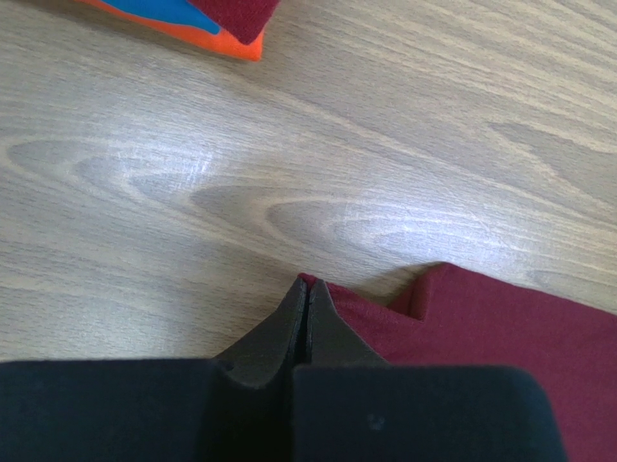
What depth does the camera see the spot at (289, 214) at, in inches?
about 8.1 inches
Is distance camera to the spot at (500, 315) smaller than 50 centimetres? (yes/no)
yes
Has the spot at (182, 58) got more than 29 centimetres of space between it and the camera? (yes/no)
no
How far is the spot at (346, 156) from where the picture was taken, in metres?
about 0.209 metres
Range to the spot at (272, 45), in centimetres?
about 19.9 centimetres
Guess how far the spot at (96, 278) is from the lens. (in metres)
about 0.194 metres
